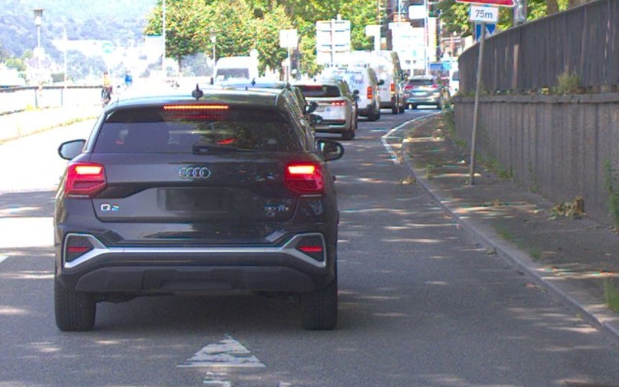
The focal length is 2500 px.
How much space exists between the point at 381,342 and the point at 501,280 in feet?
15.2

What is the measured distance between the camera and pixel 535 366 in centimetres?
1348

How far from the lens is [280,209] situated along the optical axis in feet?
49.0

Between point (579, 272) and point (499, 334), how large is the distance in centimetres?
392

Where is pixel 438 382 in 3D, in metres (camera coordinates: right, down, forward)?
(0.66, 0.97, 12.85)

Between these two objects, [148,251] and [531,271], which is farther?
[531,271]

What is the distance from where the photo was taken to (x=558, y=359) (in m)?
13.9

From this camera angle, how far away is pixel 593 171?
27.5 m

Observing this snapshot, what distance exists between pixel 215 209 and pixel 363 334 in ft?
4.26

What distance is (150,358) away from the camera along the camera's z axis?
13.9 metres

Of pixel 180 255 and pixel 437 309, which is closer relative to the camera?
pixel 180 255

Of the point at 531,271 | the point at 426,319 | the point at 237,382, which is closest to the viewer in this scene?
the point at 237,382

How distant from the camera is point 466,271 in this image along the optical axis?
789 inches

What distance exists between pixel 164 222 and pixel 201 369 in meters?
1.75

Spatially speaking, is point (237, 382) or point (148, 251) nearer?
point (237, 382)

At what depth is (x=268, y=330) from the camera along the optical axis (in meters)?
15.4

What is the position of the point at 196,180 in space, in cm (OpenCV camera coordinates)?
(-67, -8, 1483)

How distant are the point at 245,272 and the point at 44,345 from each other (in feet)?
4.17

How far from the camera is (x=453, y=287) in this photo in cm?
1865

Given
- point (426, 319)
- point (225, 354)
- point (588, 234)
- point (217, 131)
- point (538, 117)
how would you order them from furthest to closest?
point (538, 117) → point (588, 234) → point (426, 319) → point (217, 131) → point (225, 354)

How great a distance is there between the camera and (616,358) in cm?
1397

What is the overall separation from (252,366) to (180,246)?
1557 mm

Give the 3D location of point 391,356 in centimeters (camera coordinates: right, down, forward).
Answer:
(46, 91, 1409)
